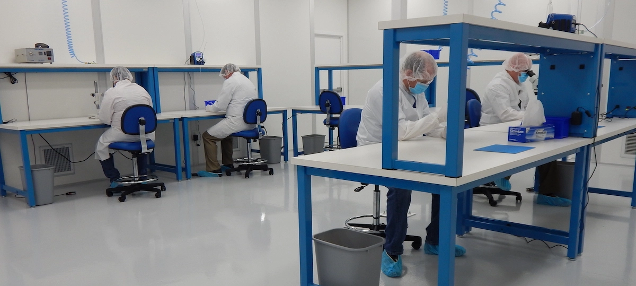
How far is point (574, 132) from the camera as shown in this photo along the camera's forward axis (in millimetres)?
2691

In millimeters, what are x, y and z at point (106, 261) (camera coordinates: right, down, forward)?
(-1256, 706, 2705)

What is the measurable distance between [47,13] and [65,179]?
1683 mm

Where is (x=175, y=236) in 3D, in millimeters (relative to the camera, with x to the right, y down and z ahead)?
(-980, 643, 3119)

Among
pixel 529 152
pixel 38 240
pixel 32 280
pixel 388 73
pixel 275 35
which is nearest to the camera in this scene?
pixel 388 73

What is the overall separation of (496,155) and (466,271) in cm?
80

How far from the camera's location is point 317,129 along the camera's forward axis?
759 cm

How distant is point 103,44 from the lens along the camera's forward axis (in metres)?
4.86

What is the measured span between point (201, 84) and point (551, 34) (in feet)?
15.2

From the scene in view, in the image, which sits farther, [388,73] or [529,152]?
[529,152]

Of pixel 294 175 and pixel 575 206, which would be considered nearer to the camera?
pixel 575 206

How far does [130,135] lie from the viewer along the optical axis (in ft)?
13.9

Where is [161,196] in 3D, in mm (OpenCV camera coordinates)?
(-1467, 498, 4273)

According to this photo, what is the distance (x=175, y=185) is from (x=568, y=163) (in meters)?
3.63

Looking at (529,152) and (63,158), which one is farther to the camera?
(63,158)

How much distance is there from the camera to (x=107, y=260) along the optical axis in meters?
2.73

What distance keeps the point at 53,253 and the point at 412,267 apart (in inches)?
86.5

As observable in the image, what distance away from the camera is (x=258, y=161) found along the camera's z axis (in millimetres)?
5398

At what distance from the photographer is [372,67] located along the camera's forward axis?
5672mm

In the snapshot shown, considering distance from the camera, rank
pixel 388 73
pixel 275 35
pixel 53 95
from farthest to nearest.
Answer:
pixel 275 35, pixel 53 95, pixel 388 73

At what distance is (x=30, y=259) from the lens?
2.76m

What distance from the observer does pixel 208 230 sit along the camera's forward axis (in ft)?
10.7

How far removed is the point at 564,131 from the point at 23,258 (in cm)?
333
